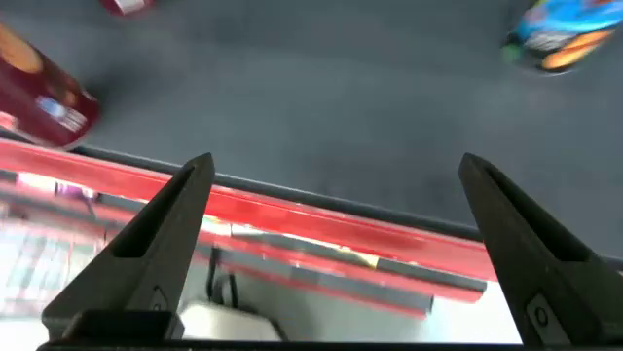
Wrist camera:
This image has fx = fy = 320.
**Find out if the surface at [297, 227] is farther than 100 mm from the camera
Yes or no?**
Yes

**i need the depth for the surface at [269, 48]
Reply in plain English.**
307 mm, roughly.

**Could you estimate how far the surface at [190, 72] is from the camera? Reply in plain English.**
I'd say 305 mm.

